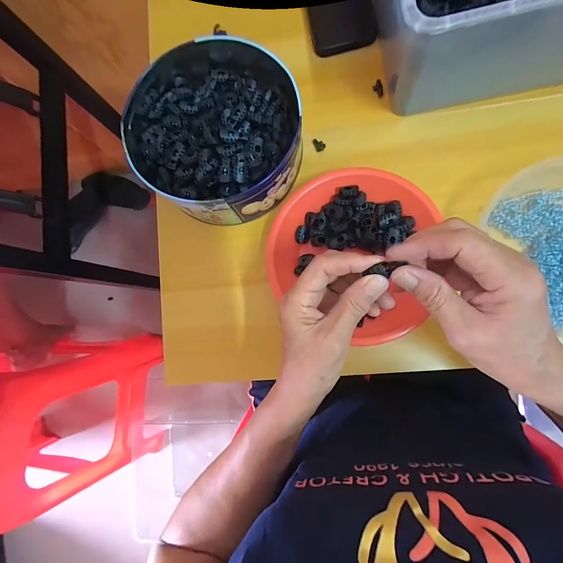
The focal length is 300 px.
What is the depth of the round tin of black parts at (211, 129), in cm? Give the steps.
Edges: (214, 35), (214, 225)
Physical size ≈ 22.7 cm
Size in the image = 225 - 35 = 190 px
Distance from the camera = focal length × physical size / size in the image = 300 × 22.7 / 190 = 35.8 cm
